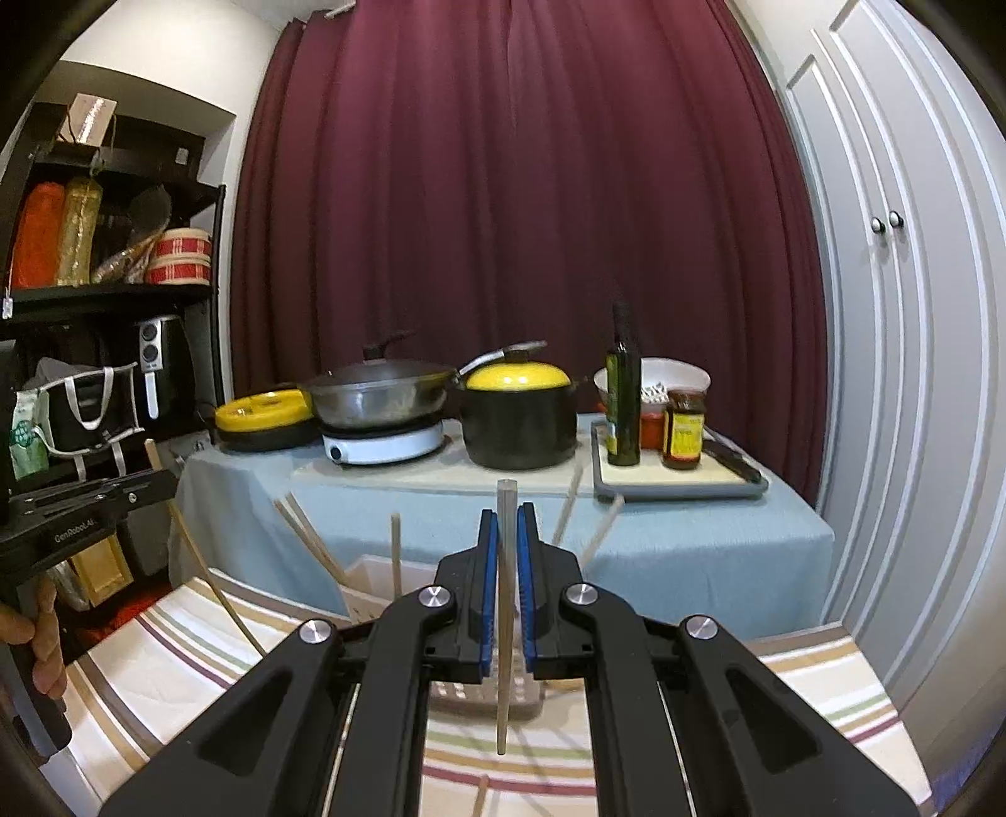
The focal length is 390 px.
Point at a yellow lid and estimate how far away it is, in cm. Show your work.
Pixel: (529, 376)
Edges: (468, 377), (567, 375)
Size in pixels = sqrt((567 - 468)^2 + (377 - 375)^2) = 99 px
Actual size: about 17.5 cm
Distance = focal length * actual size / size in pixels = 390 * 17.5 / 99 = 68.9 cm
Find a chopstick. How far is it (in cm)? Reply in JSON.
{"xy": [578, 466], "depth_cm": 61.8}
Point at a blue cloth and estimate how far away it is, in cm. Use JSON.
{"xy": [746, 563], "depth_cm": 43.8}
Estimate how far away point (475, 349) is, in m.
1.043
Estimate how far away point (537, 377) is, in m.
0.646
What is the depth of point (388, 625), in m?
0.068
